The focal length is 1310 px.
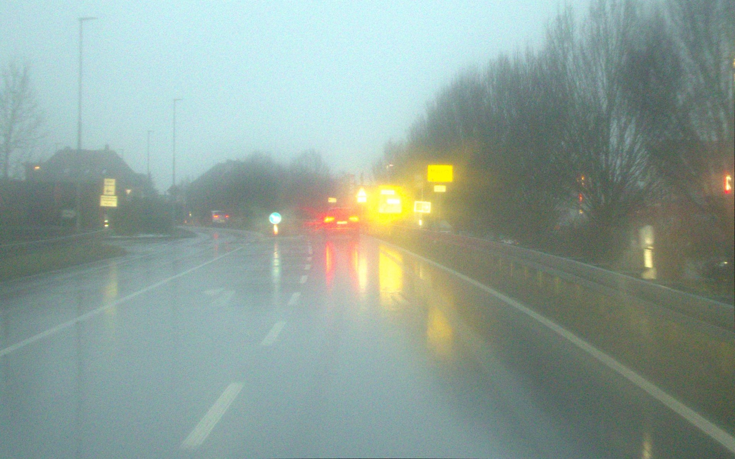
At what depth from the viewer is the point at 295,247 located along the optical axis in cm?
6969

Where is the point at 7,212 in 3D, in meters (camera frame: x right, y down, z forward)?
(-18.22, -0.63, 66.72)

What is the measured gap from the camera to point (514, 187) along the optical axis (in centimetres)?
4816

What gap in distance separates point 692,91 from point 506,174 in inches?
990

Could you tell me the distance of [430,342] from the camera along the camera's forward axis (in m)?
48.4

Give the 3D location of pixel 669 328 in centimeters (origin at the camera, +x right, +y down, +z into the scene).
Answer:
(365, 124, 1571)

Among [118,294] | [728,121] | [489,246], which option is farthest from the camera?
[118,294]

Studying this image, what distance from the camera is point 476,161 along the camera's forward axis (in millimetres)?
48312

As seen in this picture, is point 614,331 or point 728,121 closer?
point 614,331

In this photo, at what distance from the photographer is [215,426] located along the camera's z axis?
29.8ft

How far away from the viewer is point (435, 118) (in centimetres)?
4829

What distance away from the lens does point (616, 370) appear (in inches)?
490

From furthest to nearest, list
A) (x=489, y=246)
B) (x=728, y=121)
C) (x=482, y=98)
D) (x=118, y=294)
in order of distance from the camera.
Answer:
1. (x=118, y=294)
2. (x=489, y=246)
3. (x=482, y=98)
4. (x=728, y=121)

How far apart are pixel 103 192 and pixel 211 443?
64161 mm

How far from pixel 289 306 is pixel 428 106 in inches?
939

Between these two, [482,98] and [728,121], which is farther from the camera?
[482,98]

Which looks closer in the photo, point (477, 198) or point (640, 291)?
point (640, 291)

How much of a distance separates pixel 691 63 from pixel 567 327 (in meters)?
7.29

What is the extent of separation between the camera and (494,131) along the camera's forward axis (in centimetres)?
4815

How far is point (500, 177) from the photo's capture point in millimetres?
43821

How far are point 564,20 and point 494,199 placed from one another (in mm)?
15381

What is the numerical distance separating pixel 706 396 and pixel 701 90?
40.2 feet

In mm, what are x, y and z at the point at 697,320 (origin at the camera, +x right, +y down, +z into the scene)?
(3366, 967, 13290)
